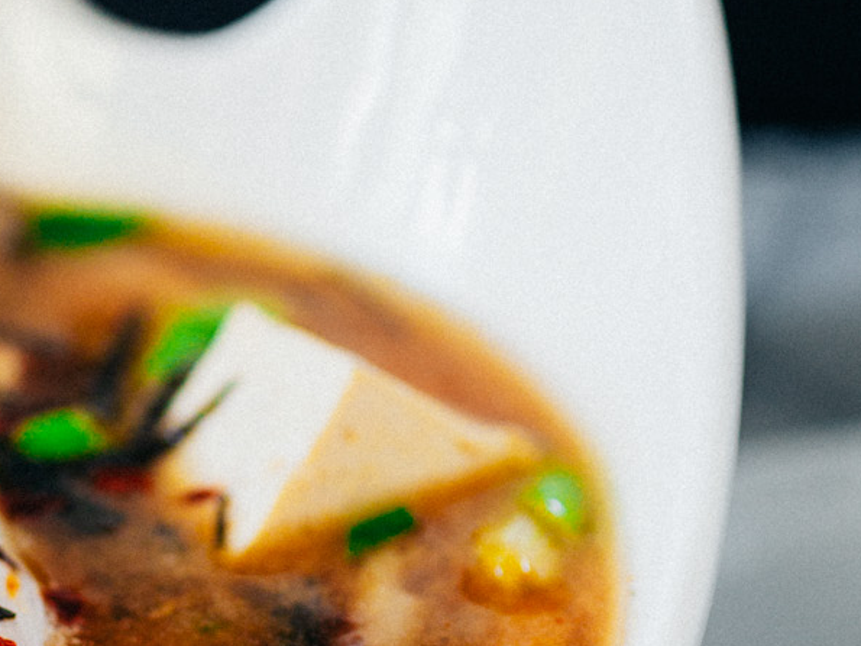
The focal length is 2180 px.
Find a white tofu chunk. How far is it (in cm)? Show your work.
Position in the image: (317, 436)
Edges: (170, 414), (534, 454)
Size in the image = sqrt((534 - 170)**2 + (454 - 414)**2) = 366 px
Real size ~ 3.8 cm
Distance from the camera = focal length * real size / size in the image = 2180 * 3.8 / 366 = 22.6 cm
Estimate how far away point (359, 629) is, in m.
0.213
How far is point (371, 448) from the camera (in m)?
0.223
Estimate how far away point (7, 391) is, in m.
0.254
